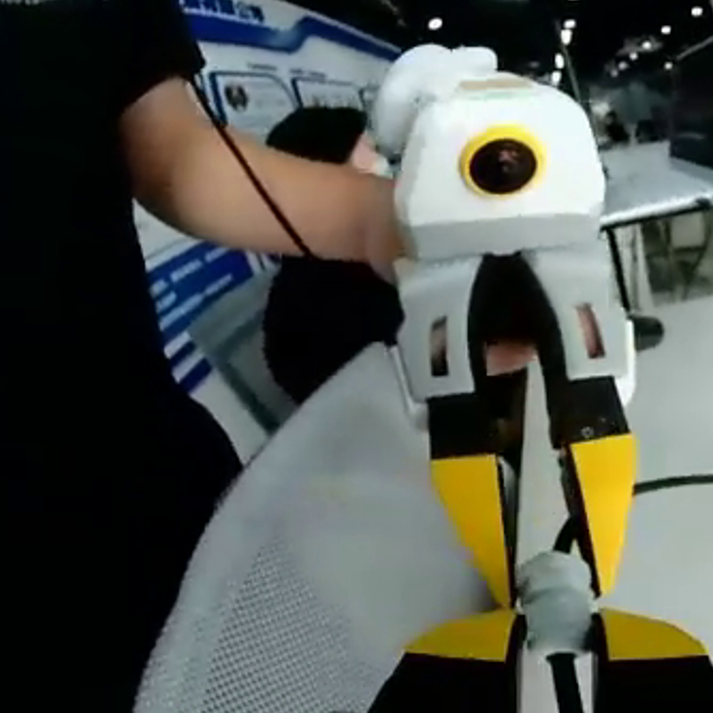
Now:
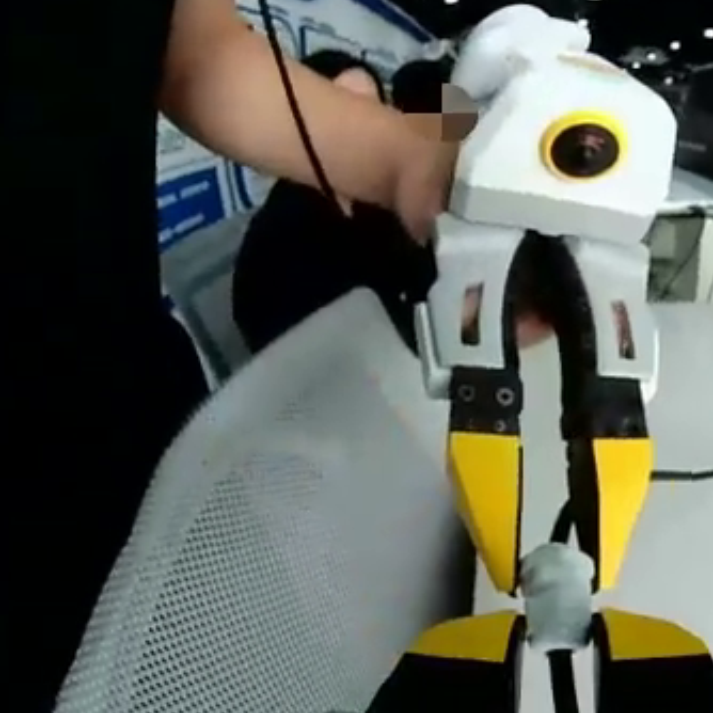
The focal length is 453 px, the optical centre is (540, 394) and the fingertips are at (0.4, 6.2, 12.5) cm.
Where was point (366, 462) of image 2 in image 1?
[404, 494]
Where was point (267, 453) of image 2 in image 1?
[308, 500]
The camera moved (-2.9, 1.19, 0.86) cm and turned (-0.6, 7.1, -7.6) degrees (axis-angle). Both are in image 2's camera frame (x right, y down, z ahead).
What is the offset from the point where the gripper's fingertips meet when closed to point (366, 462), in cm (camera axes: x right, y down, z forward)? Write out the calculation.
In image 1: (404, 494)
Lens distortion: small
Corrected for the turn = (404, 494) rotated by (0.6, -7.1, 7.6) degrees = (328, 470)
Shift in x = 328 - 366 = -38 px
Pixels from centre = 328 - 540 = -212 px
Depth = (focal length * move right - pixels from centre * move ahead) / shift = (453 * (-2.9) - (-212) * 0.86) / (-38) = (-1313.7 - (-182.32)) / (-38) = -1131.38 / (-38) = 29.8 cm
Right of the camera: about -12.2 cm
Down from the camera: about 4.8 cm
From the fingertips = (right, down, depth) - fingertips = (-12.2, 4.8, 29.8) - (0.4, 6.2, 12.5) = (-12.6, -1.4, 17.3) cm
Would the fingertips close on that exact spot? no
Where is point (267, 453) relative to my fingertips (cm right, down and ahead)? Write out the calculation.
In image 1: (308, 500)
Lens distortion: large, but it has little effect on this depth
Corrected for the turn = (308, 500) rotated by (0.6, -7.1, 7.6) degrees = (220, 465)
Shift in x = 220 - 267 = -47 px
Pixels from centre = 220 - 540 = -320 px
Depth = (focal length * move right - pixels from centre * move ahead) / shift = (453 * (-2.9) - (-320) * 0.86) / (-47) = (-1313.7 - (-275.2)) / (-47) = -1038.5 / (-47) = 22.1 cm
Right of the camera: about -15.4 cm
Down from the camera: about 3.4 cm
From the fingertips = (right, down, depth) - fingertips = (-15.4, 3.4, 22.1) - (0.4, 6.2, 12.5) = (-15.8, -2.8, 9.6) cm
Would the fingertips close on that exact spot? no
